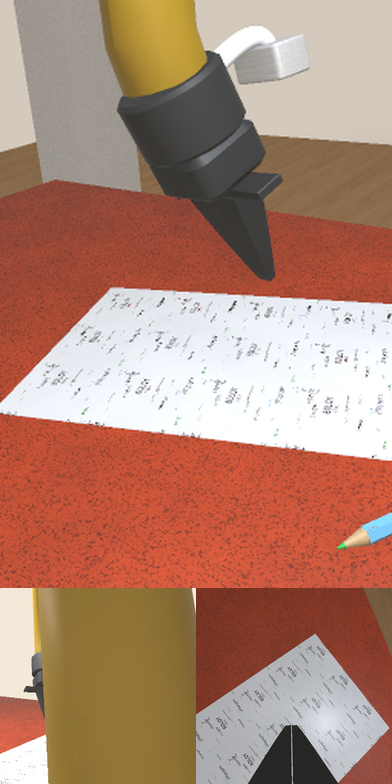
**Tell me the distance from the viewpoint to pixel (344, 689). [metres]**
0.21 m

**depth of pixel (231, 642)
[metres]**
0.19 m

**How far from the camera would you say pixel (359, 635) is, in metres?**
0.23 m

